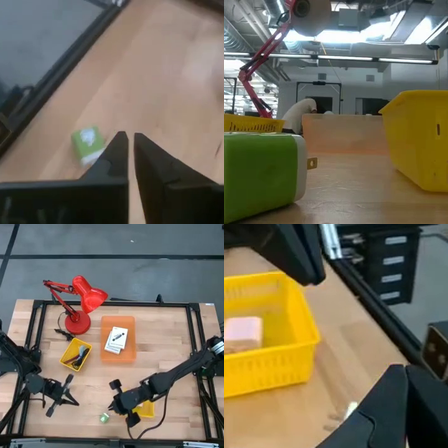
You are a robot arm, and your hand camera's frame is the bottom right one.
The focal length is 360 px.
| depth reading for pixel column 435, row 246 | 117.0 inches |
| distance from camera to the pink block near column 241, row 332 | 14.9 inches |
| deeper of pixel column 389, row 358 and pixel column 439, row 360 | Pixel column 389, row 358 |
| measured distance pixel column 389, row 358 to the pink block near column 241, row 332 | 6.3 inches |
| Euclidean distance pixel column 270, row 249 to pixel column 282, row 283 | 8.4 inches |
